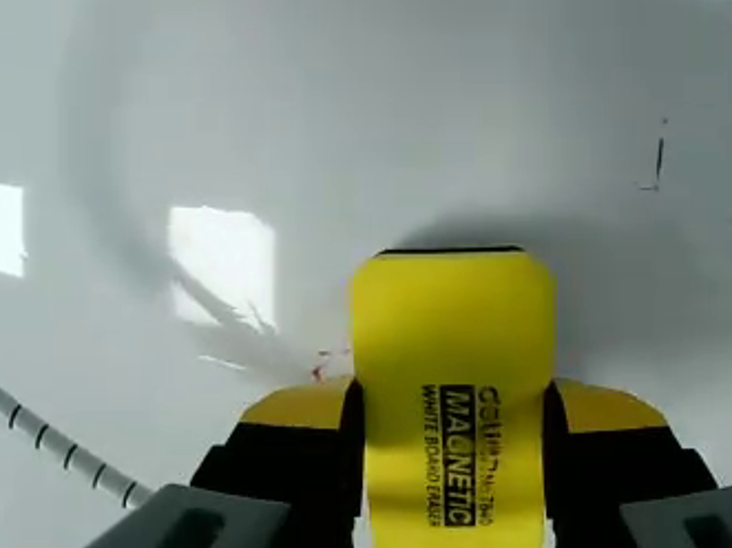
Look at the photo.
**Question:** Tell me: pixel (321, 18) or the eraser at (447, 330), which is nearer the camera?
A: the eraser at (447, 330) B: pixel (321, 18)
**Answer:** A

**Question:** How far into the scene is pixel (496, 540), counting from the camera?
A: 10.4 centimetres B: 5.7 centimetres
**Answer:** A

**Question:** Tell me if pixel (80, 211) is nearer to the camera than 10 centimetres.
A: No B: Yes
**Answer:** A

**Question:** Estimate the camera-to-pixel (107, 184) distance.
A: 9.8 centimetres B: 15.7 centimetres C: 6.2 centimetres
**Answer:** B

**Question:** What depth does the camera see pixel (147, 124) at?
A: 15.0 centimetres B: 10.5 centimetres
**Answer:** A

